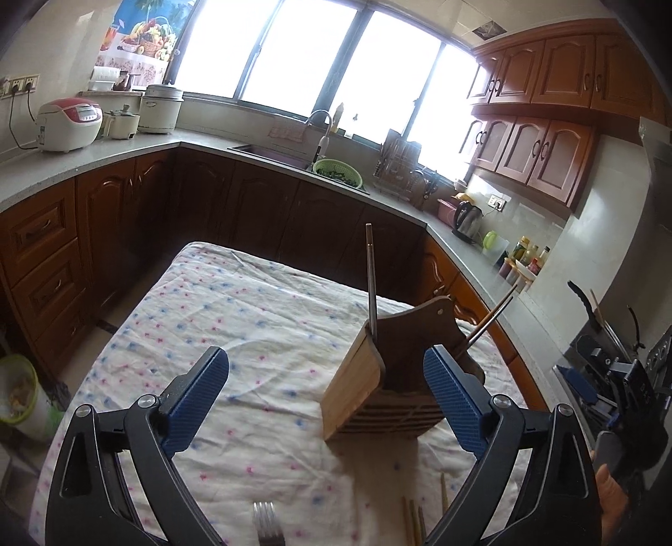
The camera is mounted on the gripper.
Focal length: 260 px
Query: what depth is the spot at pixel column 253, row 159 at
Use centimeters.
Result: 116.9 cm
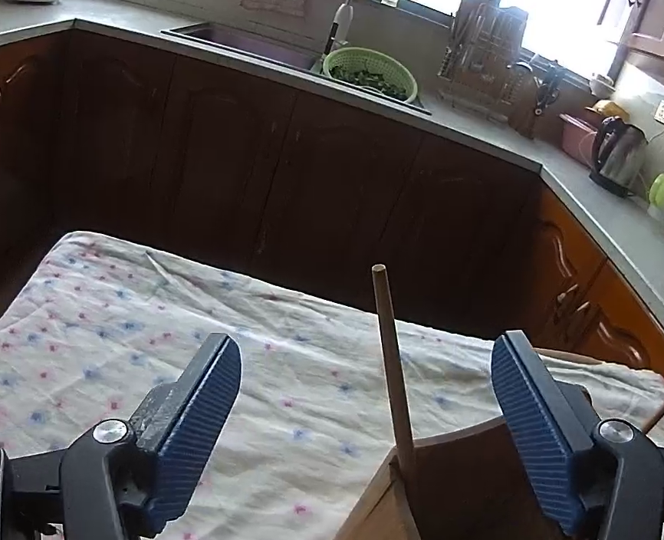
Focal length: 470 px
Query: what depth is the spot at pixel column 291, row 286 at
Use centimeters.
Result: 150.8 cm
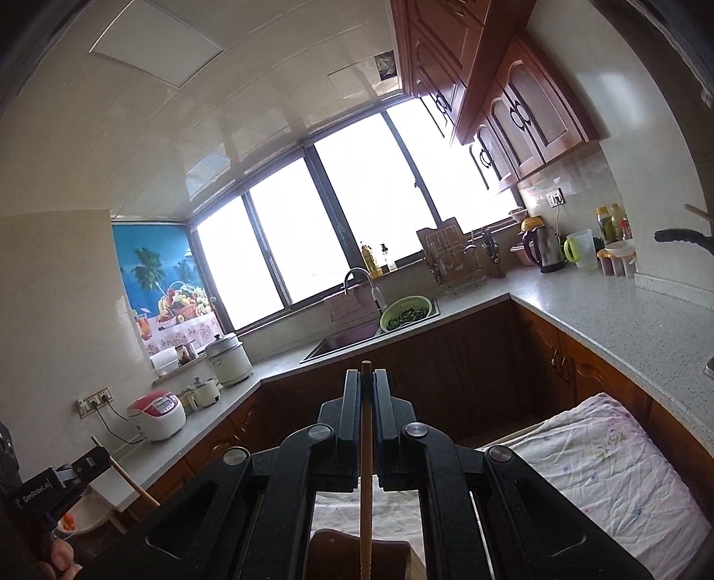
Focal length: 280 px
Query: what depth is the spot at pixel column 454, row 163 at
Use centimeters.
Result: 174.8 cm
